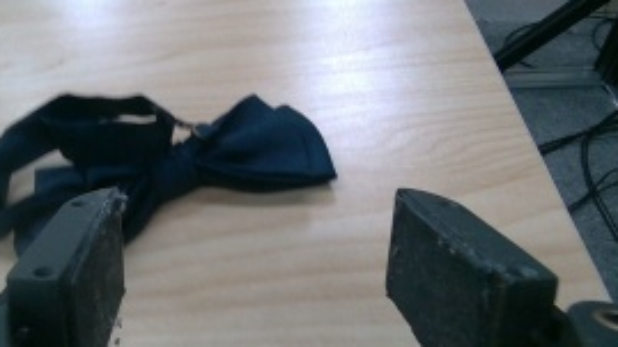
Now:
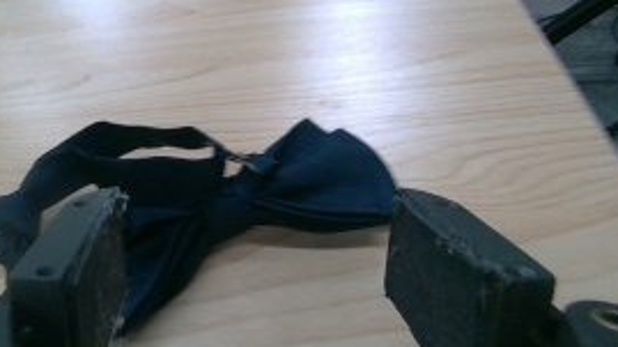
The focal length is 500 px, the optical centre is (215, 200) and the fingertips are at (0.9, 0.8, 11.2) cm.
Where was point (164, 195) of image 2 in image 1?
[116, 156]
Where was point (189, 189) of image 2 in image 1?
[138, 151]
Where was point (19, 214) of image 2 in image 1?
out of view
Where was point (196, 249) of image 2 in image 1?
[144, 205]
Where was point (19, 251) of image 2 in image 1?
out of view
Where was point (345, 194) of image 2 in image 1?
[282, 158]
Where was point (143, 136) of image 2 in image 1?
[102, 106]
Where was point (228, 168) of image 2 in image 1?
[176, 134]
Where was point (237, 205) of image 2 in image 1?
[183, 167]
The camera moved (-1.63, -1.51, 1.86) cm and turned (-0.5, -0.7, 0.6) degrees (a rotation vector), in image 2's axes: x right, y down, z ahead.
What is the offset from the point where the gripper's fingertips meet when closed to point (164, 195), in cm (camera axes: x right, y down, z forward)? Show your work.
In image 1: (116, 156)
Lens distortion: small
Corrected for the turn = (116, 156) rotated by (0.5, 0.7, -0.6) degrees = (122, 153)
Disparity in x = 122 − 164 = -42 px
Pixels from centre = 122 − 215 = -93 px
Depth = (focal length × move right − pixels from centre × move ahead) ÷ disparity = (500 × (-1.63) − (-93) × 1.86) ÷ (-42) = (-815 − (-172.98)) ÷ (-42) = -642.02 ÷ (-42) = 15.3 cm
Right of the camera = (x − centre x) × depth ÷ focal length = (164 − 215) × 15.3 ÷ 500 = -1.6 cm
Down from the camera = (y − centre y) × depth ÷ focal length = (195 − 200) × 15.3 ÷ 500 = -0.2 cm
Offset = (right, down, depth) − fingertips = (-1.6, -0.2, 15.3) − (0.9, 0.8, 11.2) = (-2.5, -1.0, 4.1) cm
Would the fingertips close on that exact spot? no
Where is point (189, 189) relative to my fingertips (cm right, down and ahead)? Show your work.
In image 1: (138, 151)
Lens distortion: small
Corrected for the turn = (138, 151) rotated by (0.5, 0.7, -0.6) degrees = (144, 147)
Disparity in x = 144 − 189 = -45 px
Pixels from centre = 144 − 215 = -71 px
Depth = (focal length × move right − pixels from centre × move ahead) ÷ disparity = (500 × (-1.63) − (-71) × 1.86) ÷ (-45) = (-815 − (-132.06)) ÷ (-45) = -682.94 ÷ (-45) = 15.2 cm
Right of the camera = (x − centre x) × depth ÷ focal length = (189 − 215) × 15.2 ÷ 500 = -0.8 cm
Down from the camera = (y − centre y) × depth ÷ focal length = (189 − 200) × 15.2 ÷ 500 = -0.3 cm
Offset = (right, down, depth) − fingertips = (-0.8, -0.3, 15.2) − (0.9, 0.8, 11.2) = (-1.7, -1.1, 4.0) cm
Would the fingertips close on that exact spot? no
